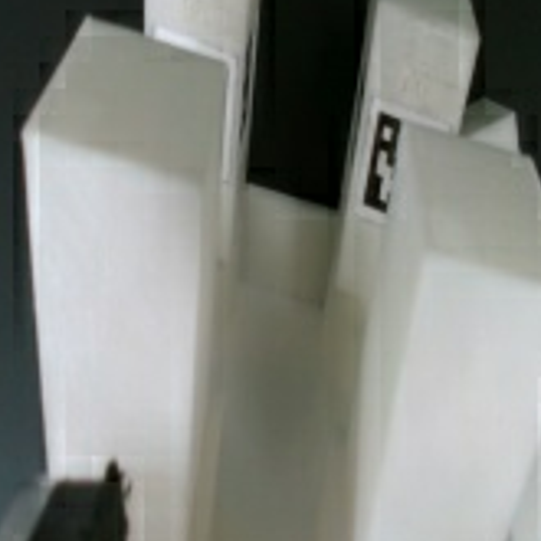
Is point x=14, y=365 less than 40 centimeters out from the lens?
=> Yep.
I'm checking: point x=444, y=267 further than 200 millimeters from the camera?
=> Nope.
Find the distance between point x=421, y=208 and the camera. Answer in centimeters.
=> About 10.0 centimeters.
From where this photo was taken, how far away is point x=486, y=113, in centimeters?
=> About 19.0 centimeters.
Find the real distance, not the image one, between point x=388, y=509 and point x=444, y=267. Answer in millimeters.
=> About 38 millimeters.
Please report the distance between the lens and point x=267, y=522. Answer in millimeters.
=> About 162 millimeters.
